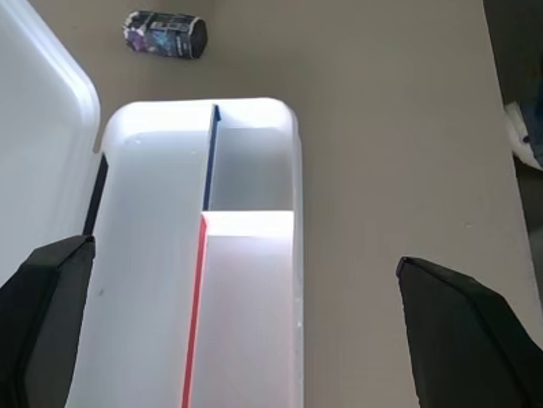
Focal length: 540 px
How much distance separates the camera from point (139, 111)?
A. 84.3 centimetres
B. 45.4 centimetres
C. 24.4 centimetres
C.
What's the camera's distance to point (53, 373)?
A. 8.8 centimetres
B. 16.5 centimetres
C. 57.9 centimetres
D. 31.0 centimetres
A.
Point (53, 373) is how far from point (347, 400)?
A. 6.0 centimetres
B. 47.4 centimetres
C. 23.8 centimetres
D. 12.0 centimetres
D.
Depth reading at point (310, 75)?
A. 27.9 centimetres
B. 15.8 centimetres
A.
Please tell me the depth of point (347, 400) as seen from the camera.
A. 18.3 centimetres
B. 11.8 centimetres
A.
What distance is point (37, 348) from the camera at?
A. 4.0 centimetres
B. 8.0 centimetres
B.
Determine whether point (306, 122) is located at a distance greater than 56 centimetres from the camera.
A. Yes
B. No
B.
